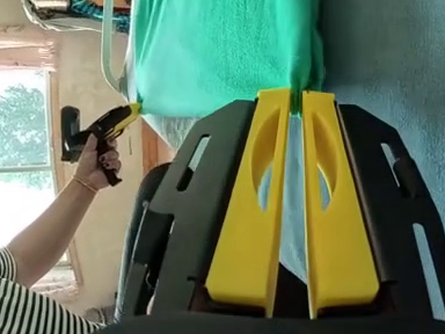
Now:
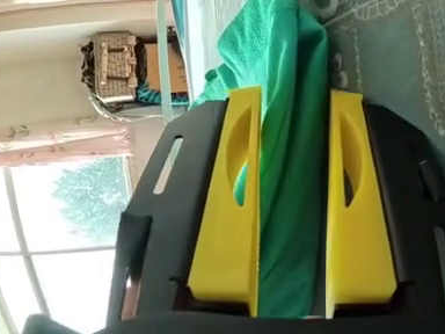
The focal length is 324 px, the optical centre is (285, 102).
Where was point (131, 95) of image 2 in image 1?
[65, 2]
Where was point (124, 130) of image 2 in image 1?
[51, 42]
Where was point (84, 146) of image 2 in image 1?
[7, 56]
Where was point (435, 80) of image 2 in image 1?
out of view
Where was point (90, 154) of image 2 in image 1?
[14, 65]
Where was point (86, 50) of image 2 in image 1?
out of view
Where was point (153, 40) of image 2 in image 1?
out of view
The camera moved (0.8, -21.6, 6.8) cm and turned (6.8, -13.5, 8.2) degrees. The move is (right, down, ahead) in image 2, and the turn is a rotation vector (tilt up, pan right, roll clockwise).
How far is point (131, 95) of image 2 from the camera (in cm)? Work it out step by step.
In image 1: (65, 2)
Lens distortion: too large to triangulate
Estimated depth ≈ 223.1 cm
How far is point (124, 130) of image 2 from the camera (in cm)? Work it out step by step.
In image 1: (51, 42)
Lens distortion: too large to triangulate
Estimated depth ≈ 279.7 cm
